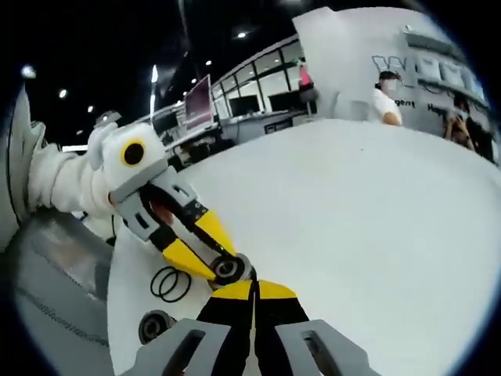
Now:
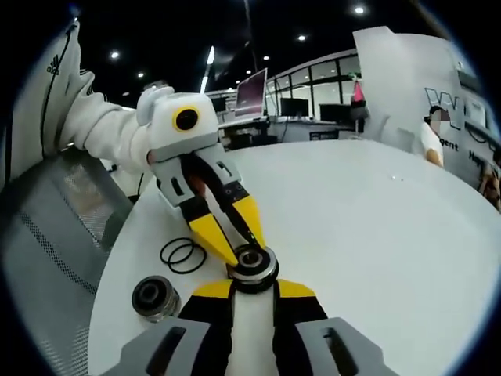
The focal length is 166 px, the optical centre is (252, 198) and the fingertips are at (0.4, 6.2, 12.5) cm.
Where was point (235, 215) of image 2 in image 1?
[201, 233]
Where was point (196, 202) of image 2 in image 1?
[163, 231]
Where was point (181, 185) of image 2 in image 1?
[145, 218]
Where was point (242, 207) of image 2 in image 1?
[204, 223]
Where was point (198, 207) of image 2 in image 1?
[165, 236]
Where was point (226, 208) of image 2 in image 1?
[192, 228]
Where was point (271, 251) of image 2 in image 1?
[243, 256]
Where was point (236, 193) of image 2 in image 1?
[196, 211]
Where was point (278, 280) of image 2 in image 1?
[258, 281]
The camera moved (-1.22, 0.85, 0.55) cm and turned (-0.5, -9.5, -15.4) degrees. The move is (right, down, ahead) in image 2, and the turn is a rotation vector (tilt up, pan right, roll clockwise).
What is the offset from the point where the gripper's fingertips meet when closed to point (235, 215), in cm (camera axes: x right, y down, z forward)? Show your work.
Same point in image 1: (201, 233)
Lens distortion: too large to triangulate
Estimated depth ≈ 15.1 cm
Right of the camera = (x − centre x) × depth / focal length = (235 − 252) × 15.1 / 166 = -1.5 cm
Down from the camera = (y − centre y) × depth / focal length = (215 − 198) × 15.1 / 166 = 1.5 cm
Offset = (right, down, depth) − fingertips = (-1.5, 1.5, 15.1) − (0.4, 6.2, 12.5) = (-1.9, -4.7, 2.6) cm
If I closed now, would that point be between the fingertips? no
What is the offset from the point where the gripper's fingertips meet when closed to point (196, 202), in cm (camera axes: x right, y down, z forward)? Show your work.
Same point in image 1: (163, 231)
Lens distortion: too large to triangulate
Estimated depth ≈ 13.8 cm
Right of the camera = (x − centre x) × depth / focal length = (196 − 252) × 13.8 / 166 = -4.7 cm
Down from the camera = (y − centre y) × depth / focal length = (202 − 198) × 13.8 / 166 = 0.3 cm
Offset = (right, down, depth) − fingertips = (-4.7, 0.3, 13.8) − (0.4, 6.2, 12.5) = (-5.1, -5.9, 1.3) cm
If I closed now, would that point be between the fingertips? no
